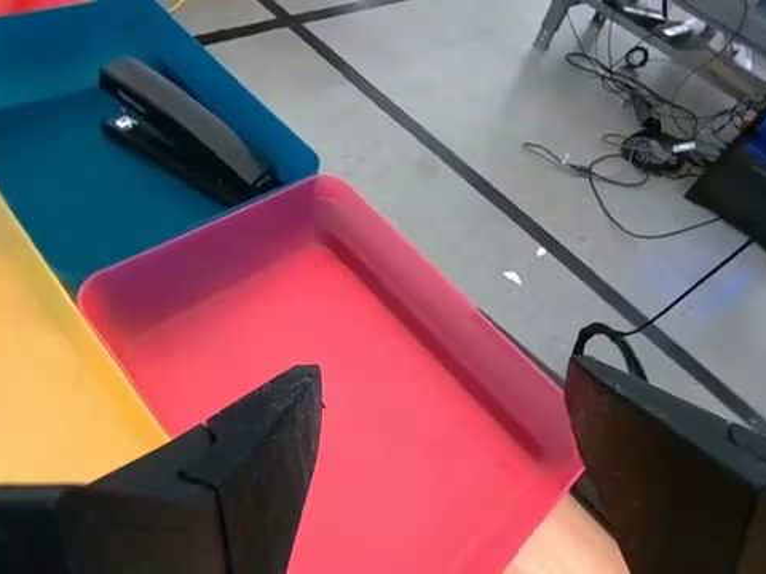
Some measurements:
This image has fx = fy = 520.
Suppose the arm on whichever side of the frame is closer handles the black stapler @ column 184, row 125. Is that the left-side arm? -> yes
With the picture turned half a revolution, where would the gripper lie relative to the black stapler @ column 184, row 125, right or left? -> left
